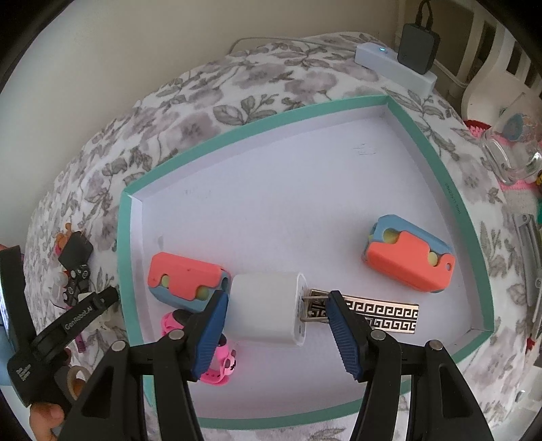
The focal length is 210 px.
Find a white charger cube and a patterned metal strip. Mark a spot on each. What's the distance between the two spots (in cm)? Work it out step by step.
White charger cube: at (264, 305), depth: about 10.7 cm
Patterned metal strip: at (383, 315), depth: about 11.5 cm
Offset across the image: about 7.6 cm
Depth offset = 11.5 - 10.7 = 0.8 cm
Total distance = sqrt(offset across the image^2 + depth offset^2) = sqrt(7.6^2 + 0.8^2) = 7.6 cm
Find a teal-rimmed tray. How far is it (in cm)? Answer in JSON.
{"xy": [237, 132], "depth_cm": 16.2}
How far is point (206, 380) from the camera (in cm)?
12.7
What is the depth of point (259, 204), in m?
0.17
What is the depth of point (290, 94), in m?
0.20
